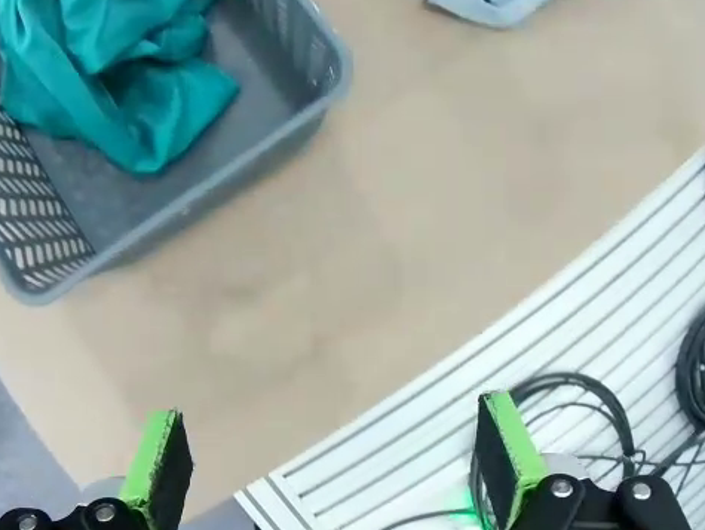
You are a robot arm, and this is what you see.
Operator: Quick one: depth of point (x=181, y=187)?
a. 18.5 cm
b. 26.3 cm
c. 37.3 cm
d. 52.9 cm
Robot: c
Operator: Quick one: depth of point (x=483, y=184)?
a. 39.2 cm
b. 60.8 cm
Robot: a
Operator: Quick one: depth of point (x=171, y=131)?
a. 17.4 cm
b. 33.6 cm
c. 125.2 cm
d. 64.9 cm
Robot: b
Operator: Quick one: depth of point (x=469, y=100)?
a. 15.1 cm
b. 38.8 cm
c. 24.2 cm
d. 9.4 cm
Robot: b
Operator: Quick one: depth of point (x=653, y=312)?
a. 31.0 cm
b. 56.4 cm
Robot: b
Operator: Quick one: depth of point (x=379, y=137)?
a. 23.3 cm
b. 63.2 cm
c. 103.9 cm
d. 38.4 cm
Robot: d
